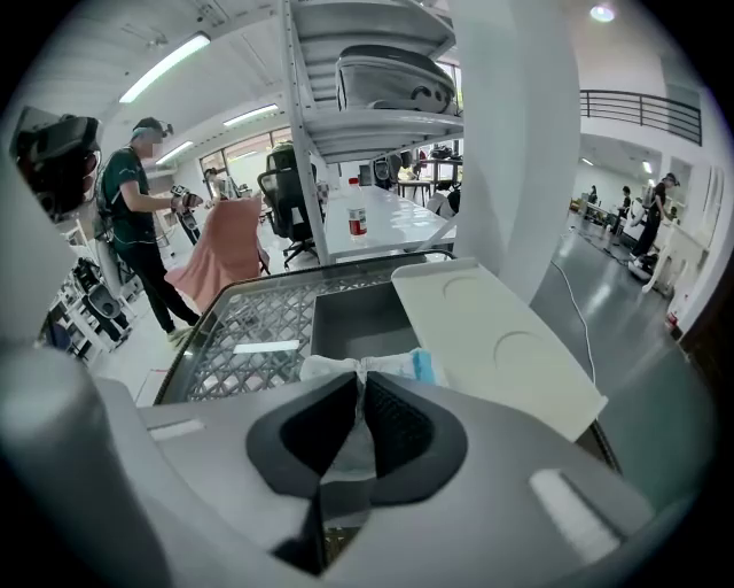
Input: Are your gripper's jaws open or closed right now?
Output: They are closed, or very nearly so, with the tips together on some soft material.
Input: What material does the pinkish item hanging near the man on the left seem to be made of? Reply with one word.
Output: Fabric
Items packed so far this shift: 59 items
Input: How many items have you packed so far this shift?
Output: I have packed 59 items so far this shift.
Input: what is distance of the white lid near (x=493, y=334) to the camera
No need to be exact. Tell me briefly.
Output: Approximately 146 millimetres.
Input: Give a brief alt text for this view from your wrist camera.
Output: Robot gripper over a crate in a busy workshop
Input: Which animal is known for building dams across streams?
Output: Beavers are known for building dams across streams.
